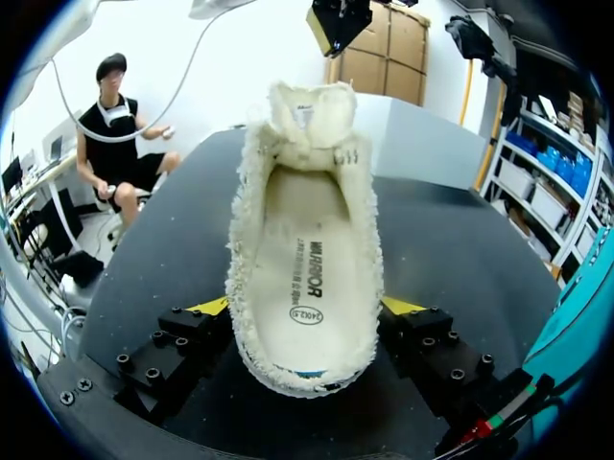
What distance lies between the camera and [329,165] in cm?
14.5

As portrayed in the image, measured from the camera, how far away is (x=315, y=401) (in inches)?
3.15

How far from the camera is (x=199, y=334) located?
0.206ft

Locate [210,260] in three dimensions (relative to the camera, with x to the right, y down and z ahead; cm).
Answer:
(-7.9, 2.7, 15.2)

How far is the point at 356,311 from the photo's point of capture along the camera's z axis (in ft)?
0.305

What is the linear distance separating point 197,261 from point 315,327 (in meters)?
0.112

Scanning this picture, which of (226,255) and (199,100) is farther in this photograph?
(199,100)

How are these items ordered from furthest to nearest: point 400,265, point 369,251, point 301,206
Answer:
1. point 400,265
2. point 301,206
3. point 369,251

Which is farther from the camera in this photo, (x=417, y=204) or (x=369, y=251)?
(x=417, y=204)

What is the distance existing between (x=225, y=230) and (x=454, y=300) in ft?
0.723

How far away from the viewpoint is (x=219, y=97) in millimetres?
1146

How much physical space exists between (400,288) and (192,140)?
1.656 meters

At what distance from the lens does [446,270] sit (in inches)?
6.49

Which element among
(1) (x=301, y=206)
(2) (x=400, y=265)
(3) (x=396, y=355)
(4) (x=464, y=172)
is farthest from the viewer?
(4) (x=464, y=172)

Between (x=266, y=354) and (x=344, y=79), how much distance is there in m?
1.473

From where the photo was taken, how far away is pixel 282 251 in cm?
12.7

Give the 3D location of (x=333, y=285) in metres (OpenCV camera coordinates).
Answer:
(0.015, 0.033, 0.113)

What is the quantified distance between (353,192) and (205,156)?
351mm

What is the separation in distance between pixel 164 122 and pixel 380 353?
181.2cm

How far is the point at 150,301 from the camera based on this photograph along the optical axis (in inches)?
4.30

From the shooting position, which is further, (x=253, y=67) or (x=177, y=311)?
(x=253, y=67)

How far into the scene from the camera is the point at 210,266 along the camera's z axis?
14.6 cm

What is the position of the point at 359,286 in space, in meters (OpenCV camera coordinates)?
(0.027, 0.030, 0.099)
